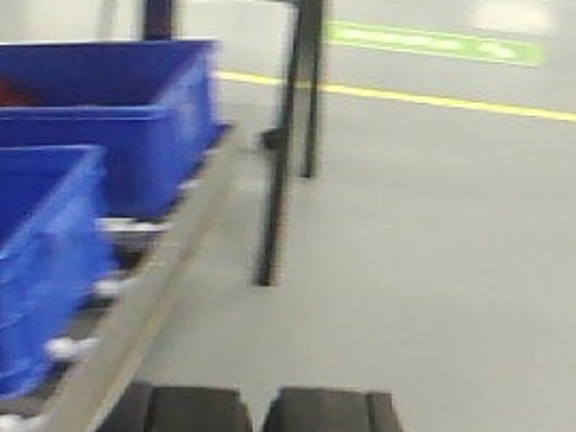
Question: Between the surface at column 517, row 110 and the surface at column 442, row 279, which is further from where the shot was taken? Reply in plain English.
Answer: Farther: the surface at column 517, row 110

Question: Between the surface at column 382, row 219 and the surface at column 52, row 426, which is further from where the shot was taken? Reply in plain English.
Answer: Farther: the surface at column 382, row 219

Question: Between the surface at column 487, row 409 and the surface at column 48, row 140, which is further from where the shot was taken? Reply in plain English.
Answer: Farther: the surface at column 487, row 409

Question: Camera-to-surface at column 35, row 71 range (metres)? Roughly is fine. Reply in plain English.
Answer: Roughly 1.6 meters.

